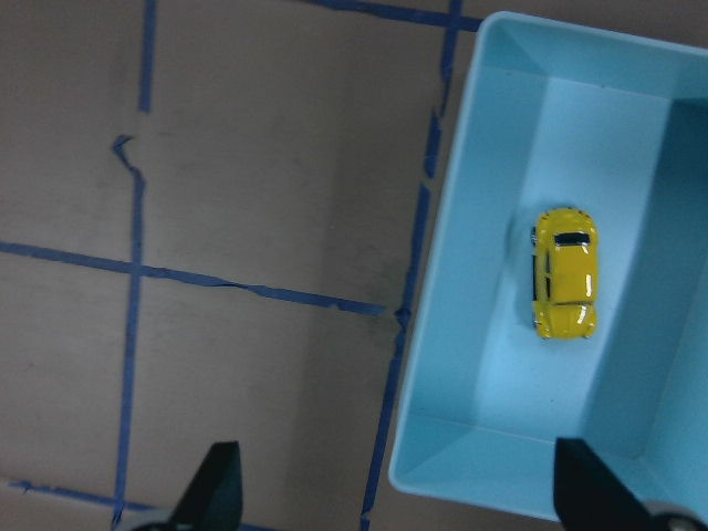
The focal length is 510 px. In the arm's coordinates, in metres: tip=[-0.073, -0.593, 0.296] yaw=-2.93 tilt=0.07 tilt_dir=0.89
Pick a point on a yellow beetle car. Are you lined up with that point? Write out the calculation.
Yellow beetle car: pixel (564, 235)
Where the gripper would land: (390, 288)
Gap right in the picture ≈ 0.130 m
Gap up in the picture ≈ 0.048 m
Picture right, in the arm's axes = (cos(yaw), sin(yaw)) = (cos(-2.93), sin(-2.93)) = (-0.978, -0.210)
Picture up, in the arm's axes = (-sin(yaw), cos(yaw)) = (0.210, -0.978)
Move = gap right * picture right + gap up * picture up = 0.130 * (-0.978, -0.210) + 0.048 * (0.210, -0.978) = (-0.117, -0.074) m
Target = tip + move = (-0.073, -0.593) + (-0.117, -0.074) = (-0.190, -0.667) m
Length of the move = sqrt((-0.117)^2 + (-0.074)^2) = 0.138 m
Lined up (within 0.02 m)? 0.138 >= 0.02, so no
